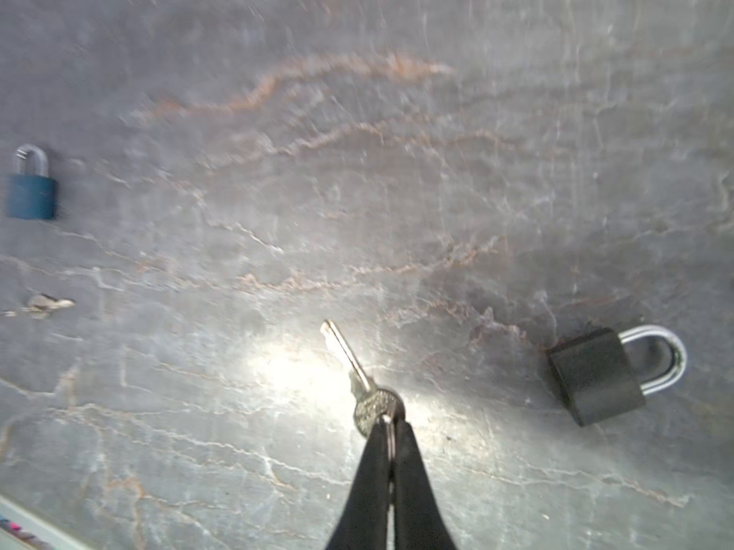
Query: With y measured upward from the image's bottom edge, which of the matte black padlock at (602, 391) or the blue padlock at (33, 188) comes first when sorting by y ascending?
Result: the matte black padlock
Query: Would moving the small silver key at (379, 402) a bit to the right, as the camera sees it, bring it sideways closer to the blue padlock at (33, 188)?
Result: no
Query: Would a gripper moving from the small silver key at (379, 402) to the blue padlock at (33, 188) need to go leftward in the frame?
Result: yes
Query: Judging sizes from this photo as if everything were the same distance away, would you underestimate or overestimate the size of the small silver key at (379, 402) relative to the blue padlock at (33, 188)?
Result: overestimate
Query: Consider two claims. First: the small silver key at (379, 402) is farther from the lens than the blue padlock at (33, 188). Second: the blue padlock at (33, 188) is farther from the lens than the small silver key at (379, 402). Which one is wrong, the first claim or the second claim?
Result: the first claim
